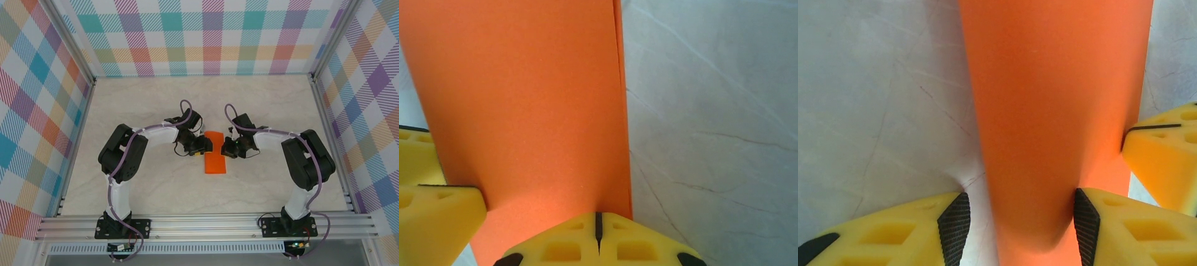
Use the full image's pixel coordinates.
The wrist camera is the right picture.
fingertips to the paper at (1055, 52):
Right: 1.1 cm, up: 4.8 cm and forward: 1.0 cm
